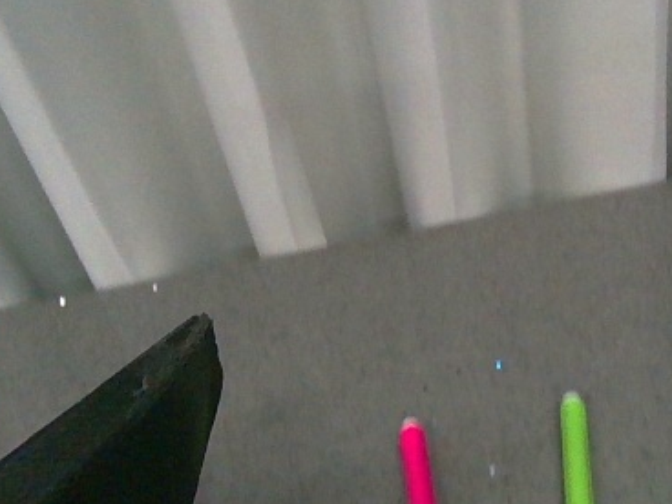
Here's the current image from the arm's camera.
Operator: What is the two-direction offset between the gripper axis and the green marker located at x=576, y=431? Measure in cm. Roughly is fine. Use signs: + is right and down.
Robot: 7, 27
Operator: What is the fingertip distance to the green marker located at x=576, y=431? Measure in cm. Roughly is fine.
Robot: 36
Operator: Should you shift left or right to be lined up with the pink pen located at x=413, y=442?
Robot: left
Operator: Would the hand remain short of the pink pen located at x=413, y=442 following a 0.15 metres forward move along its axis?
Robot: Yes
